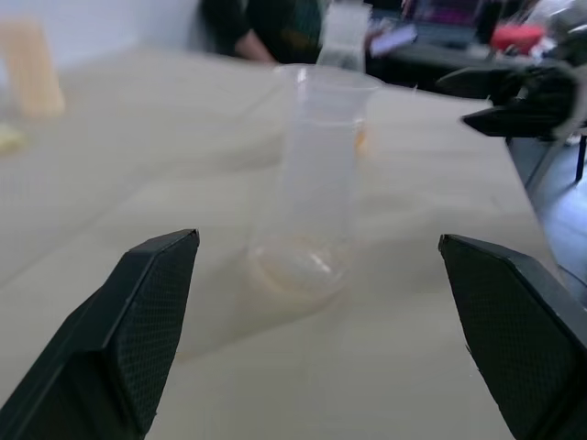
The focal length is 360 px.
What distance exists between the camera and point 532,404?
0.214 feet

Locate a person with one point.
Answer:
[267, 27]

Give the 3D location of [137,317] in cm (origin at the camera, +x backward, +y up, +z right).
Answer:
(-6.3, -1.7, -2.7)

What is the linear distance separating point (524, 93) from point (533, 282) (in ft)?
1.038

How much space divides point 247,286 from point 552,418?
0.708 feet

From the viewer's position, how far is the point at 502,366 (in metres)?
0.073

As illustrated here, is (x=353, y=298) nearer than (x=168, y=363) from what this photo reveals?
No

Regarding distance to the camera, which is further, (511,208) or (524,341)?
(511,208)

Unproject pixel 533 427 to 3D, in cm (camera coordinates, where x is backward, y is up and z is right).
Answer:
(-6.5, -3.8, 4.4)

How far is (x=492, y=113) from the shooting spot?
0.319 metres

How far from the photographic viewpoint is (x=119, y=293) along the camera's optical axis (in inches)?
2.52

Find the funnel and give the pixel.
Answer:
(326, 87)

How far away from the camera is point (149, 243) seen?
0.082 meters

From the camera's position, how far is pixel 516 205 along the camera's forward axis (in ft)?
1.373

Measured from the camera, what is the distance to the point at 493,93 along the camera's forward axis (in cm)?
33.7

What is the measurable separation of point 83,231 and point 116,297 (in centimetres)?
27.5

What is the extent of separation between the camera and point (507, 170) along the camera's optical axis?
493mm

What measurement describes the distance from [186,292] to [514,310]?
0.074 m

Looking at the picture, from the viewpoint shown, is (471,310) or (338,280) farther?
(338,280)
